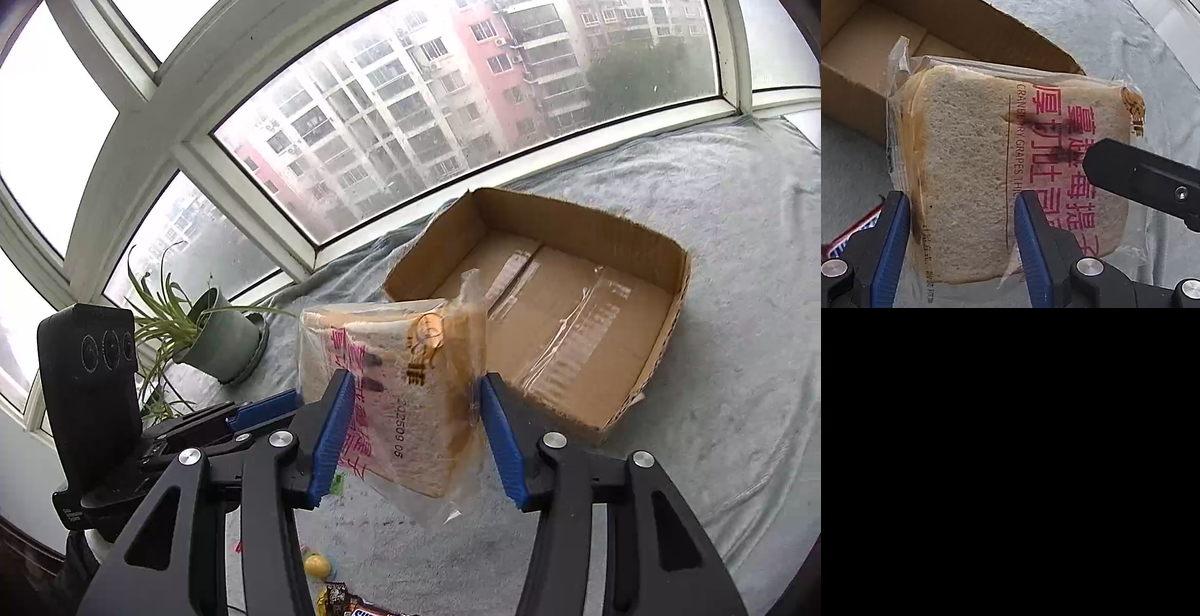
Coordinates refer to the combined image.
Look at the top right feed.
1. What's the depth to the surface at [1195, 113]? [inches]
Roughly 25.6 in
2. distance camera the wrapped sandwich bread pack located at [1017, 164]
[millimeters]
Roughly 127 mm
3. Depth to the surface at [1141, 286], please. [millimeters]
Roughly 78 mm
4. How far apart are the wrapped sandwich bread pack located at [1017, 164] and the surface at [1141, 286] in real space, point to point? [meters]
Roughly 0.064 m
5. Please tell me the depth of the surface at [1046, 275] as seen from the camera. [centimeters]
Roughly 8.1 cm
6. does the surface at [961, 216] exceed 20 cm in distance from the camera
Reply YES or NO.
NO
